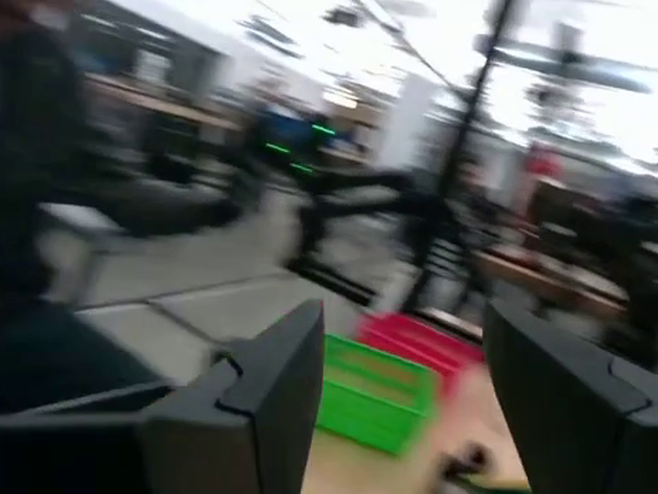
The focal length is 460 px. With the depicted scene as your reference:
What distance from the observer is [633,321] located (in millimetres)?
663

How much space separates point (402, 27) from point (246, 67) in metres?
1.64

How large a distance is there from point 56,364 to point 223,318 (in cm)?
187.1

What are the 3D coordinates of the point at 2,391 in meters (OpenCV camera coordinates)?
(-0.499, 0.221, 0.748)

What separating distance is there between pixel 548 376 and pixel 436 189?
0.73 m

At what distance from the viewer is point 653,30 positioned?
319.9 centimetres

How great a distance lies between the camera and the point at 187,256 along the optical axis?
353.2 centimetres

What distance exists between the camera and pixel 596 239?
559 mm

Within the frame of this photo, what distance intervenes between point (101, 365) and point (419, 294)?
56.8 cm

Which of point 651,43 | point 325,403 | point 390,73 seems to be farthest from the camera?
point 390,73

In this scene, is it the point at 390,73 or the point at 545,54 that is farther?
the point at 390,73

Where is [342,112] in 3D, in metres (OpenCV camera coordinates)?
(0.153, -1.422, 4.869)

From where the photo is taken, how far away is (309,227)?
92.5 centimetres

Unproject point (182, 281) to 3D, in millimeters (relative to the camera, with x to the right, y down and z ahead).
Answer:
(-930, 220, 3035)

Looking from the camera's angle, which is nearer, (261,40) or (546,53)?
(546,53)

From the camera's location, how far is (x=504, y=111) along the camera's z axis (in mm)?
3688

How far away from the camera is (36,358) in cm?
78.1

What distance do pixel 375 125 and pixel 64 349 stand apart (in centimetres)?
439.5

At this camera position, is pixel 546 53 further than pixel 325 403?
Yes

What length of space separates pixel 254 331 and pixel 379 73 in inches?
127.06

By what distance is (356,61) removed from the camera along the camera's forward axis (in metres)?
4.71

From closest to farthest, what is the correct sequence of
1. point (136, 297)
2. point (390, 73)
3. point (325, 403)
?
point (325, 403) → point (136, 297) → point (390, 73)

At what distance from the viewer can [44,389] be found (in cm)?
77.6
